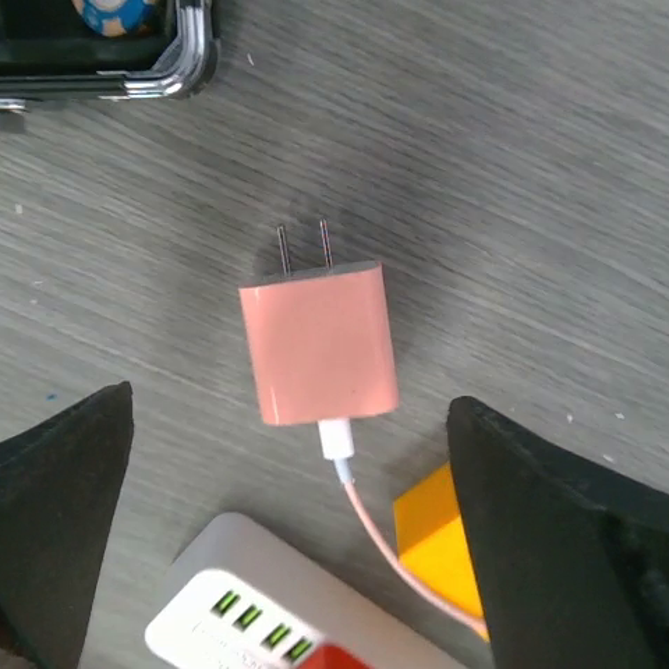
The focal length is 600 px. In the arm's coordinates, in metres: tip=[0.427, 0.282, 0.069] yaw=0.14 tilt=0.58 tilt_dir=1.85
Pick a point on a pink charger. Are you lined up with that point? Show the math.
Pink charger: pixel (315, 310)
Where the gripper would land: (297, 369)
Error right in the image ≈ 0.004 m
Error up in the image ≈ 0.018 m
Image right, in the arm's axes = (cos(yaw), sin(yaw)) = (cos(0.14), sin(0.14)) = (0.990, 0.140)
Image up, in the arm's axes = (-sin(yaw), cos(yaw)) = (-0.140, 0.990)
Move = error right * image right + error up * image up = 0.004 * (0.990, 0.140) + 0.018 * (-0.140, 0.990) = (0.001, 0.018) m
New position = tip + move = (0.427, 0.282) + (0.001, 0.018) = (0.428, 0.300) m
Length of the move = sqrt(0.001^2 + 0.018^2) = 0.018 m
Lined up (within 0.02 m)? 0.018 < 0.02, so yes
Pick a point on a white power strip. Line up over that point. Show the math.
White power strip: pixel (254, 606)
Where the gripper would land: (297, 369)
Error right in the image ≈ -0.015 m
Error up in the image ≈ -0.089 m
Image right, in the arm's axes = (cos(yaw), sin(yaw)) = (cos(0.14), sin(0.14)) = (0.990, 0.140)
Image up, in the arm's axes = (-sin(yaw), cos(yaw)) = (-0.140, 0.990)
Move = error right * image right + error up * image up = -0.015 * (0.990, 0.140) + (-0.089) * (-0.140, 0.990) = (-0.002, -0.090) m
New position = tip + move = (0.427, 0.282) + (-0.002, -0.090) = (0.425, 0.192) m
Length of the move = sqrt((-0.002)^2 + (-0.090)^2) = 0.090 m
Lined up before the move (within 0.02 m)? 0.090 >= 0.02, so no
